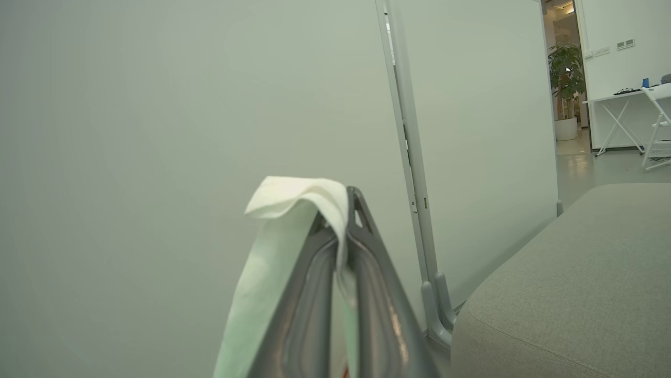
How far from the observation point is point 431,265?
831 millimetres

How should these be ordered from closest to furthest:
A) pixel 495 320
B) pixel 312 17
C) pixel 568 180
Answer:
pixel 495 320 → pixel 312 17 → pixel 568 180

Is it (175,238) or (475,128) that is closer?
(175,238)

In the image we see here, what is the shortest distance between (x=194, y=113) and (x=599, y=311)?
2.584ft

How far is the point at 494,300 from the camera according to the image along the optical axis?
0.512 meters

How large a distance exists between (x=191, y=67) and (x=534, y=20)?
1.458 metres

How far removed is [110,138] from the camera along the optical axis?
412 millimetres

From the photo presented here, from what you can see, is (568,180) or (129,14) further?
(568,180)

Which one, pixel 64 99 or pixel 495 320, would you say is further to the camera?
pixel 495 320

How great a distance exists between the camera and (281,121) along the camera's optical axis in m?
0.562

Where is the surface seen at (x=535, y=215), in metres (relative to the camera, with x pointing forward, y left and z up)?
(1.164, -0.924, -0.163)

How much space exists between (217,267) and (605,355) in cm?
65.9

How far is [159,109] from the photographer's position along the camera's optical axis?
44.6cm

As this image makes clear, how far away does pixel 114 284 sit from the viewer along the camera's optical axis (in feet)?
1.394

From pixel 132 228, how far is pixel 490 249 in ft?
3.696

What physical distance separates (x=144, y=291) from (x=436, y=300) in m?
0.807

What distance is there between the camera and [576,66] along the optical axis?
3917 mm

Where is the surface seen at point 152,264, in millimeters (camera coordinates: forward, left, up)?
(453, 333, -153)

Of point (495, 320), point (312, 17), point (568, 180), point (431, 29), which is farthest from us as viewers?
point (568, 180)

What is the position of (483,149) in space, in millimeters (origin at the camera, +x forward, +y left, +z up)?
(946, -546, 115)

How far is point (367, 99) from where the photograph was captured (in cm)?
67.9

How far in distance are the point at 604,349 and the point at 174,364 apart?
728 mm

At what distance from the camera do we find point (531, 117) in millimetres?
1122
